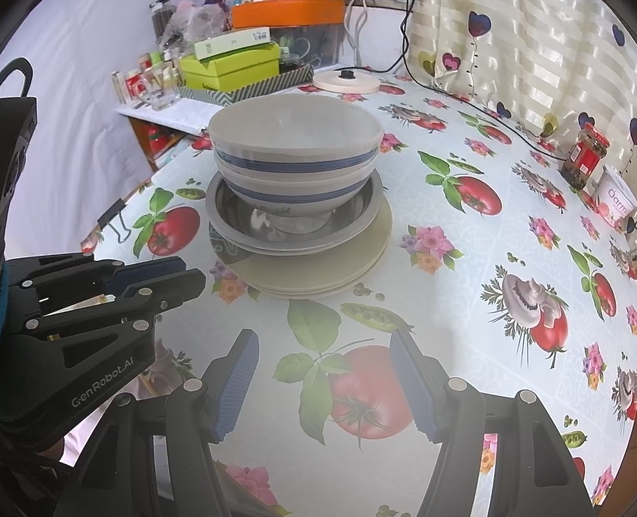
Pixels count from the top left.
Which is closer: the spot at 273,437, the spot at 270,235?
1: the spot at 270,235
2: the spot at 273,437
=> 2
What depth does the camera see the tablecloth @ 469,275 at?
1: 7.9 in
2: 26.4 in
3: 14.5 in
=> 1
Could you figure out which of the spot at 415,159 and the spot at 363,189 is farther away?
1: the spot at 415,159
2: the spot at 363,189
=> 1
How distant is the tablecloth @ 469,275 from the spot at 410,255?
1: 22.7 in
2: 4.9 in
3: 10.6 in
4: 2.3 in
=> 4
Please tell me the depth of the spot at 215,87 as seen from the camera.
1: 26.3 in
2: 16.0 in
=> 2
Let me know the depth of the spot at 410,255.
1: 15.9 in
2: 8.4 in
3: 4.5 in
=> 2
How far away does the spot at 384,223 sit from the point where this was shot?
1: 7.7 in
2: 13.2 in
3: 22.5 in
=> 1
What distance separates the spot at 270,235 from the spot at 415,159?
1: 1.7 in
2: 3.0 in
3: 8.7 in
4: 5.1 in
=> 3
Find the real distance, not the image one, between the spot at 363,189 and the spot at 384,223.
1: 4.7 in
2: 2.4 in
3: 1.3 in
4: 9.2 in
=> 3
